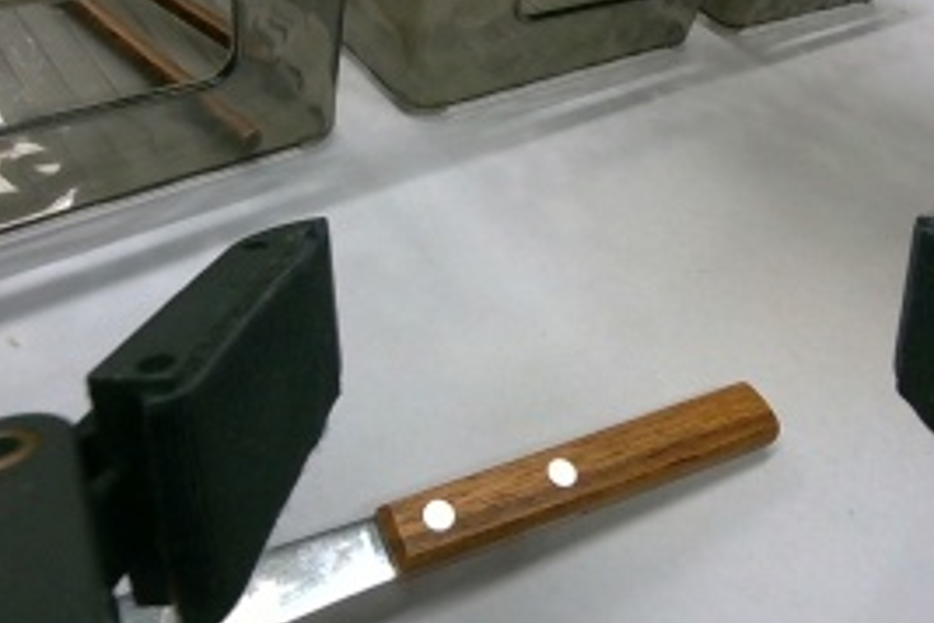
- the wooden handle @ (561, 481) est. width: 15 millimetres
